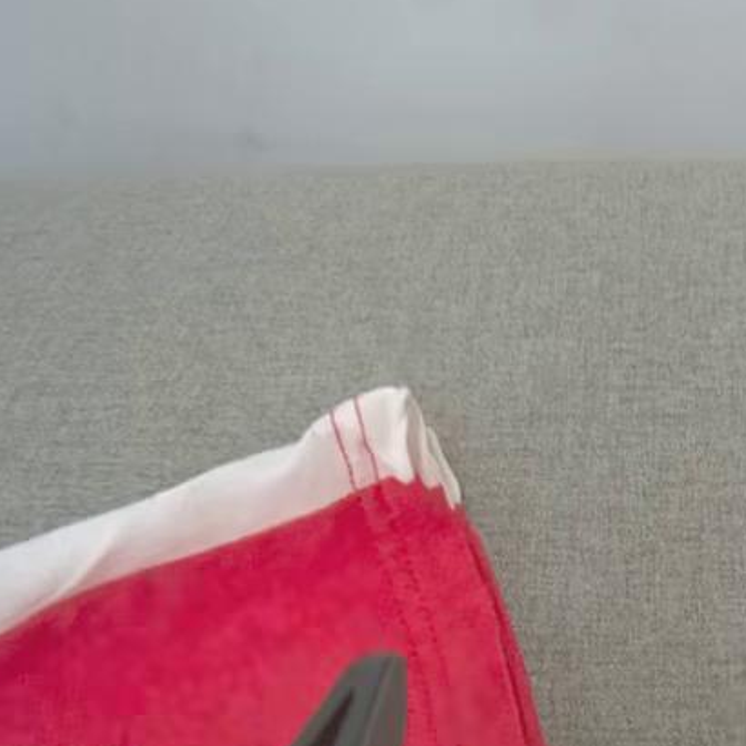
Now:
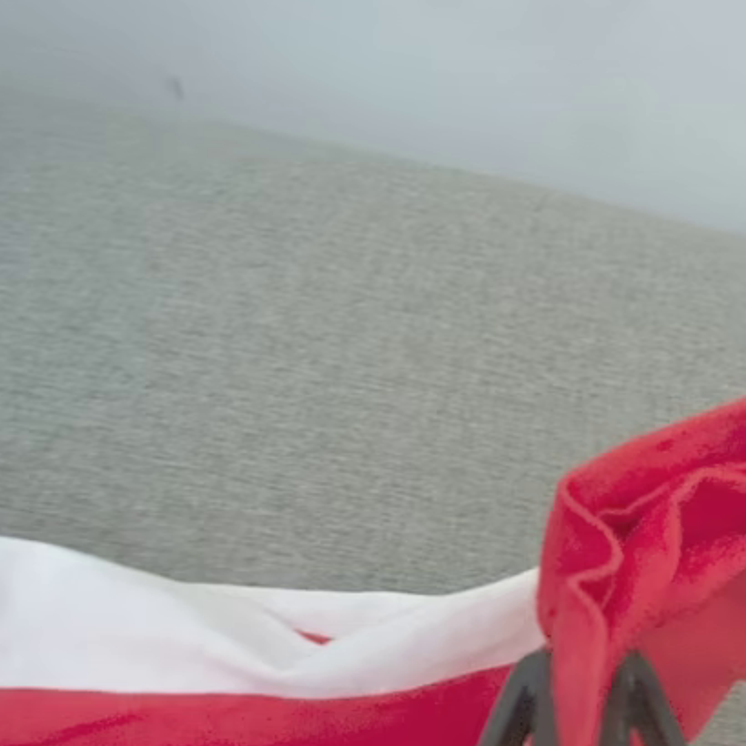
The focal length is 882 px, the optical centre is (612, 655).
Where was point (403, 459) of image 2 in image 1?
[552, 507]
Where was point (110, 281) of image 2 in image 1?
[219, 369]
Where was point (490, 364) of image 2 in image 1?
[626, 377]
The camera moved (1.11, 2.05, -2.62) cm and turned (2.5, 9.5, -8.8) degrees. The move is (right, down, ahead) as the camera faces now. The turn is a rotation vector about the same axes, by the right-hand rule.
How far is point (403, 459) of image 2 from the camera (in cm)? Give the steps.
In image 1: (552, 507)
Lens distortion: small
Without the rotation = (552, 507) rotated by (-2.5, -9.5, 8.8) degrees = (425, 524)
Parallax in y = 524 − 459 = 65 px
Pixels from centre = 524 − 655 = -131 px
Depth = (focal length × move down − pixels from centre × move ahead) / parallax = (882 × 2.05 − (-131) × (-2.62)) / 65 = (1808.1 − 343.22) / 65 = 1464.88 / 65 = 22.5 cm
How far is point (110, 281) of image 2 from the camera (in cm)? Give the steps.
In image 1: (219, 369)
Lens distortion: too large to triangulate
Depth ≈ 23.8 cm
